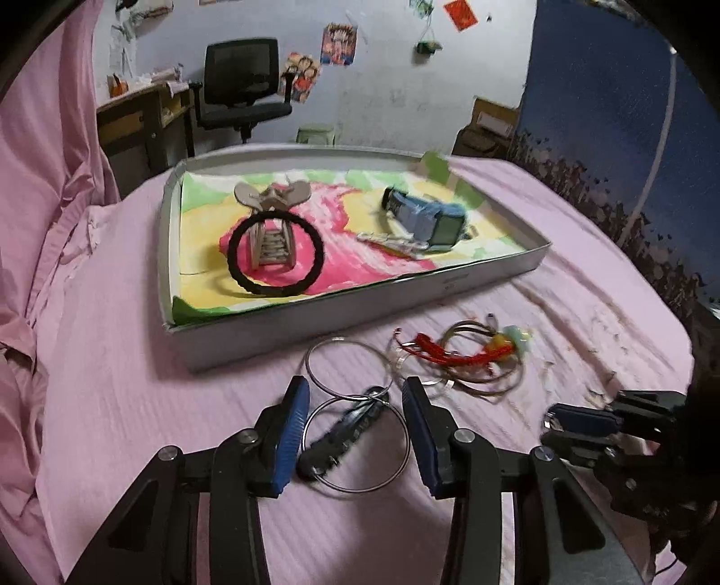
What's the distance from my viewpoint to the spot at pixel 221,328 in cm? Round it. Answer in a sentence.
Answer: I'd say 11 cm.
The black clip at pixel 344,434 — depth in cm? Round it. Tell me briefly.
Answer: Looks like 11 cm.
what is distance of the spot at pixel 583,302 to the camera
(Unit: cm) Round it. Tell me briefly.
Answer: 23 cm, roughly.
